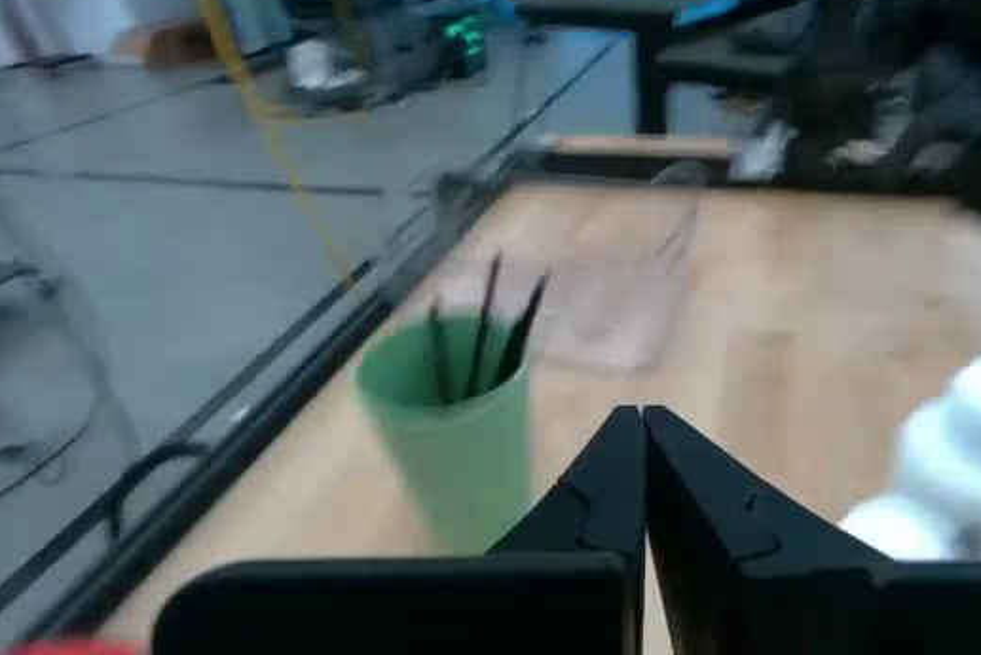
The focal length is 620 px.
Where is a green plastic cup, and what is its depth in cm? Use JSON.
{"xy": [450, 428], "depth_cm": 27.8}
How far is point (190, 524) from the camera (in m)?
0.382
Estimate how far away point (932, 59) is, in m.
0.425
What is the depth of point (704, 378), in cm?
46.0
